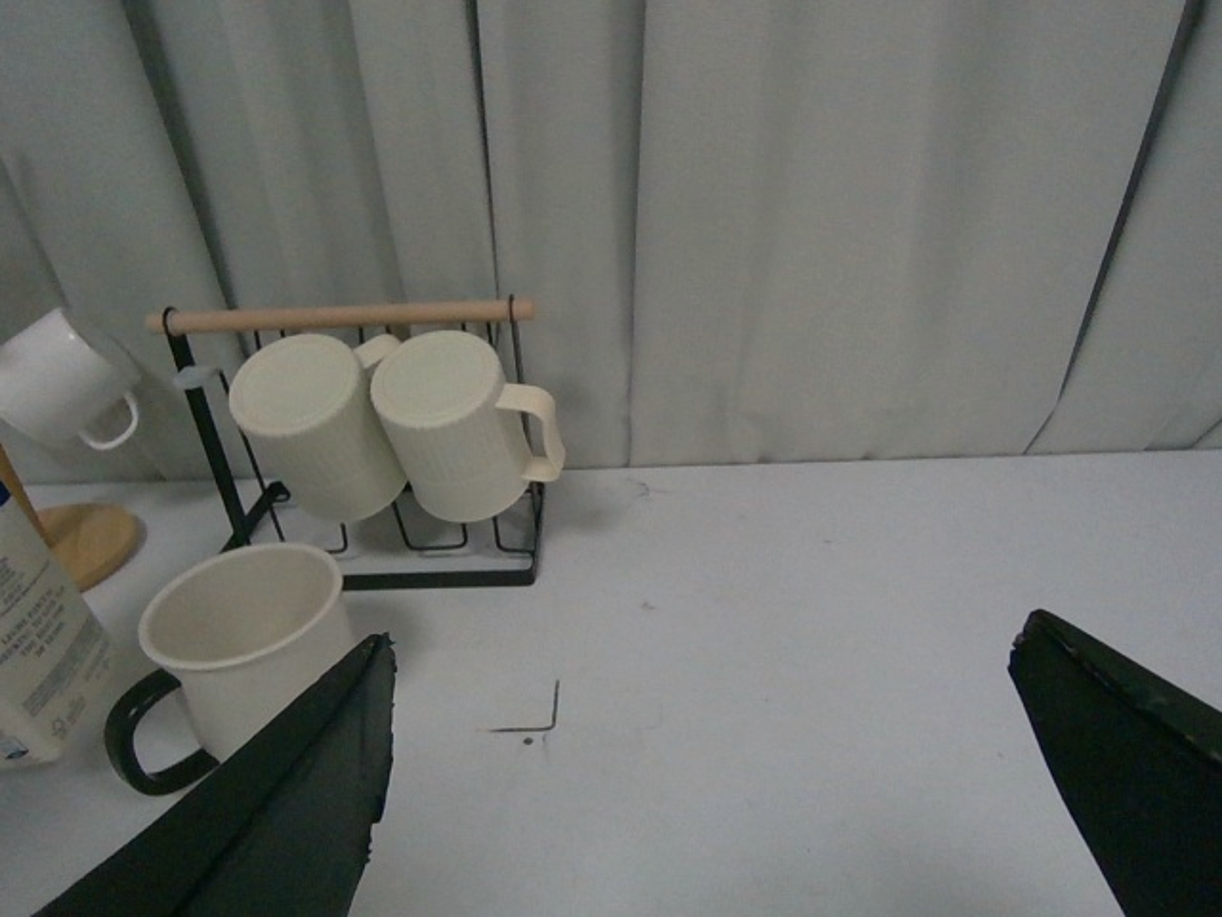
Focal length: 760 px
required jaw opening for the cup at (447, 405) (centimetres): 9.1
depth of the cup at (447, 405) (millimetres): 420
